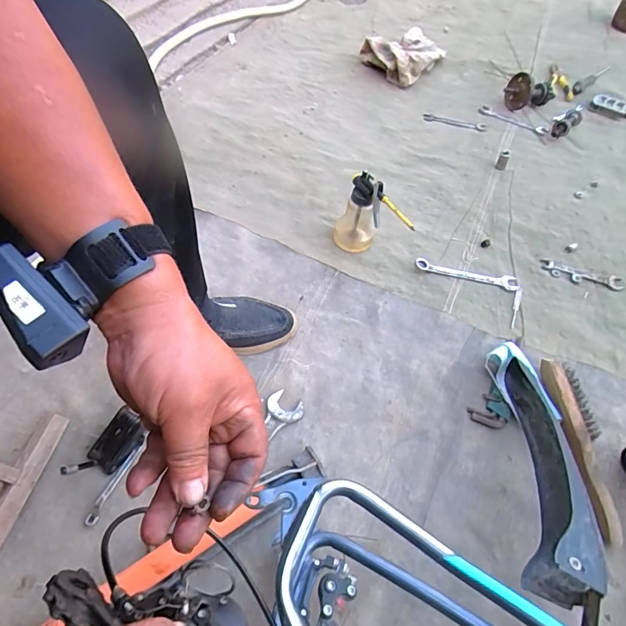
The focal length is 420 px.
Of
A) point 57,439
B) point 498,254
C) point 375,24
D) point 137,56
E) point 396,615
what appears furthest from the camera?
point 375,24

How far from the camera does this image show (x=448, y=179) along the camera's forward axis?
3.129 feet

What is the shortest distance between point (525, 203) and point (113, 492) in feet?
2.97

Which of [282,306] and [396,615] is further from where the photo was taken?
[282,306]

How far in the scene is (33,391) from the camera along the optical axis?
658 millimetres

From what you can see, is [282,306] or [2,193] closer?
[2,193]

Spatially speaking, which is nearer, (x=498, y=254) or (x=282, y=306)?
(x=282, y=306)

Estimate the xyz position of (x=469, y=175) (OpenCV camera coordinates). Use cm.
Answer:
(35.5, -31.1, 95.0)

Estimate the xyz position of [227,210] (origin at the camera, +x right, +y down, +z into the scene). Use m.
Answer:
(-0.182, -0.216, 0.887)

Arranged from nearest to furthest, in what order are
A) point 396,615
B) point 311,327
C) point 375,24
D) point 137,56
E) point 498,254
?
point 137,56 < point 396,615 < point 311,327 < point 498,254 < point 375,24

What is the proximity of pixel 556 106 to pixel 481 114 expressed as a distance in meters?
0.21

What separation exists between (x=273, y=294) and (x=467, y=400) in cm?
37.5

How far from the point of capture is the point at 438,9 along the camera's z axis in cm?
125.5

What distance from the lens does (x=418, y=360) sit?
693 millimetres

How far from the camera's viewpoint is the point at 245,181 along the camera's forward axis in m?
0.94

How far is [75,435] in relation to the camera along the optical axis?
2.019ft

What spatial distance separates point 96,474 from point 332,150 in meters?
0.82

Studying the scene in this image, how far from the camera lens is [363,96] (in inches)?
44.36

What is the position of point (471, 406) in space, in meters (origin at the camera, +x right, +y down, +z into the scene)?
(0.249, 0.147, 0.660)

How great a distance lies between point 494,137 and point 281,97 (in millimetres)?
554

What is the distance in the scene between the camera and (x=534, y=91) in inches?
39.55

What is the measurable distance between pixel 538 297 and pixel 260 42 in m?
1.09

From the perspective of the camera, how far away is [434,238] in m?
0.84
